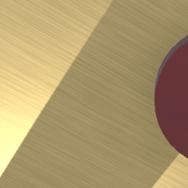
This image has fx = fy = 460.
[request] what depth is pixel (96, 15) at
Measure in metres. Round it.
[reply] about 0.23 metres
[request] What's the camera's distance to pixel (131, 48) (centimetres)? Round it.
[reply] about 24 centimetres
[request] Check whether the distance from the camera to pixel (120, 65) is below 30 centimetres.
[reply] yes
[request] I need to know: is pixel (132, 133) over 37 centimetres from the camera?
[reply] no
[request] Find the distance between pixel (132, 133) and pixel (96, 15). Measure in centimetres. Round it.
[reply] about 7 centimetres
